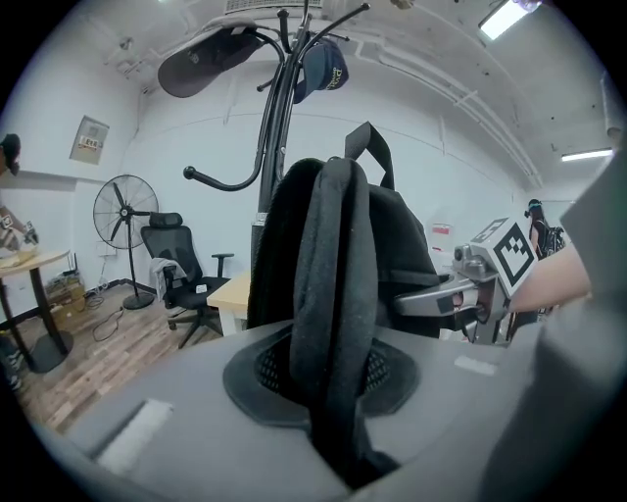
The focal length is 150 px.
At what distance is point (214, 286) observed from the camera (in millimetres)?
1044

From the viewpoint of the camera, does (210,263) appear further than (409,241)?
Yes

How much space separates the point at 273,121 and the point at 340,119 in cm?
148.0

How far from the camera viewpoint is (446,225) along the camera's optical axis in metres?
1.182

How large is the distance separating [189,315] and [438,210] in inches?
109.26

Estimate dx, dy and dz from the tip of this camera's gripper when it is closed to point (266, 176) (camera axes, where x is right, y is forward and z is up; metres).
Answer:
(-0.087, 0.111, 0.169)

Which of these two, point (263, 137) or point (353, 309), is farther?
point (263, 137)

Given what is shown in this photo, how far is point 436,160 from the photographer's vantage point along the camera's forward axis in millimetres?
1299

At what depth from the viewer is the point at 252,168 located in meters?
1.200

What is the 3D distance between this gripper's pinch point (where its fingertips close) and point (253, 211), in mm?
1336

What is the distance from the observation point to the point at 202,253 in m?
1.257

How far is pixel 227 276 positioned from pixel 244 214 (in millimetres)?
633

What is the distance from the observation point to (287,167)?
1.225 metres

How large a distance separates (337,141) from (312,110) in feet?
1.435

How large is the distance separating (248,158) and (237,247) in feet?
2.770

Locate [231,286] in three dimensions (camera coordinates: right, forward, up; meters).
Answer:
(-0.292, 0.466, -0.136)

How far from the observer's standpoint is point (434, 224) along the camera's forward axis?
4.291ft

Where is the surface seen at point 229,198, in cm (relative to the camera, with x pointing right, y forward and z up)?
(-79.2, 121.8, 45.7)

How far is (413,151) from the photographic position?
4.181 feet

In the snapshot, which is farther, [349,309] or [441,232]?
[441,232]

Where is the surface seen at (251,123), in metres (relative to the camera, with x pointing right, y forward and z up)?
(-0.631, 1.128, 1.229)

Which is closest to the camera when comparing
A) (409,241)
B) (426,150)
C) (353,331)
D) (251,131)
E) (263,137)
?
(353,331)

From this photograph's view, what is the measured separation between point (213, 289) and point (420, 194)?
2.156 m

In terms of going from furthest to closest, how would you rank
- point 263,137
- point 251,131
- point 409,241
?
point 251,131 → point 263,137 → point 409,241

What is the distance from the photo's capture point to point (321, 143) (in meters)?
1.214

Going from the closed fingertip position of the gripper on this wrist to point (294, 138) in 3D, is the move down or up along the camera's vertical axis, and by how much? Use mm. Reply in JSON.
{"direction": "up", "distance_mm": 1073}

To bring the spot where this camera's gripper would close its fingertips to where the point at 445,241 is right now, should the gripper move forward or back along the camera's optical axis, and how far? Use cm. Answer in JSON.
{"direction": "forward", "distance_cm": 109.2}
